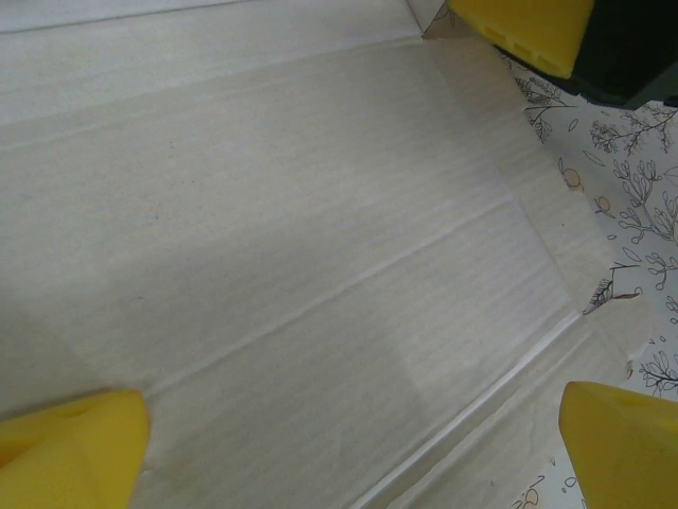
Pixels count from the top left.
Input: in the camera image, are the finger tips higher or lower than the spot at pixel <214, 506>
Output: Higher
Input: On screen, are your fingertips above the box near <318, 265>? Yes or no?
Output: No
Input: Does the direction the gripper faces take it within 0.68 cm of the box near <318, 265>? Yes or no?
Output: No
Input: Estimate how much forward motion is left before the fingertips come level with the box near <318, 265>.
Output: 4.2 cm
